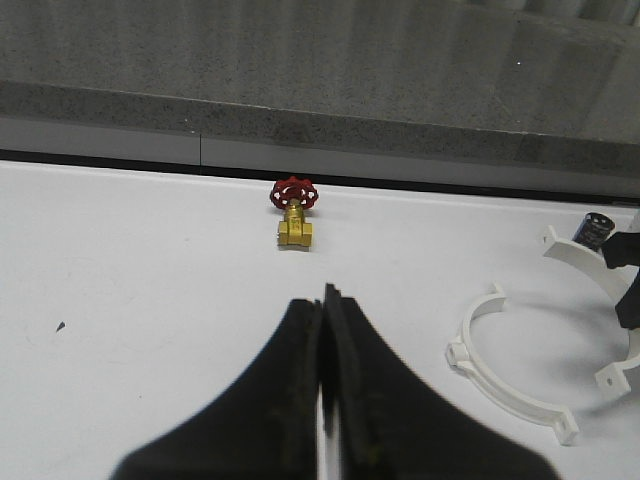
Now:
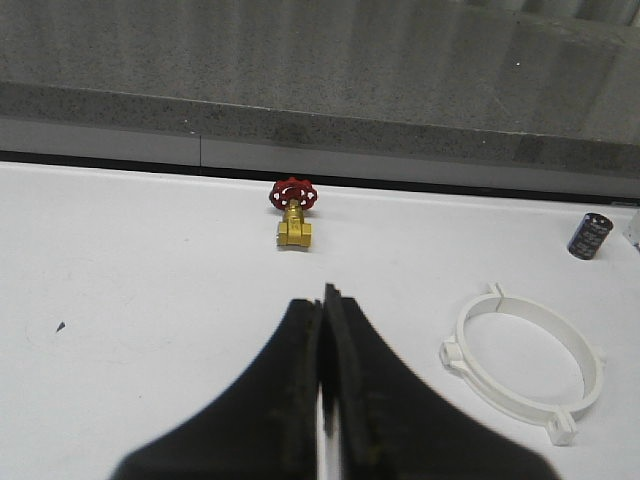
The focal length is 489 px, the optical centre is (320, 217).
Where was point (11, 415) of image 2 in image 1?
[10, 416]
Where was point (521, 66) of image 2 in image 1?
[522, 65]
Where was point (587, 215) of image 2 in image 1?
[588, 215]
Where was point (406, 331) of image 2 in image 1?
[408, 331]
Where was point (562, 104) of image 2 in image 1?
[563, 103]
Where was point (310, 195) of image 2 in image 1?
[311, 194]
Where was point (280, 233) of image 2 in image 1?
[281, 233]
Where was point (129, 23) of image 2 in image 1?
[129, 22]
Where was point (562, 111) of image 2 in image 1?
[563, 110]
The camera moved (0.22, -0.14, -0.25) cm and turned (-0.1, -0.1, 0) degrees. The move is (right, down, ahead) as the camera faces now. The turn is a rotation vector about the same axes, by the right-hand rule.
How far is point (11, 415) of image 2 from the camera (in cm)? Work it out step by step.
Same point in image 1: (10, 416)
Lens distortion: small
Corrected for the turn = (10, 416) rotated by (0.1, 0.1, 0) degrees = (11, 415)
Parallax in x = 11 - 11 = 0 px, too small to triangulate
Depth by eye ≈ 33.2 cm
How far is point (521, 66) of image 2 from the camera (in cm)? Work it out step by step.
Same point in image 1: (522, 65)
Lens distortion: small
Corrected for the turn = (522, 65) rotated by (0.1, 0.1, 0) degrees = (523, 64)
Parallax in x = 523 - 521 = 2 px, too small to triangulate
Depth by eye ≈ 74.4 cm
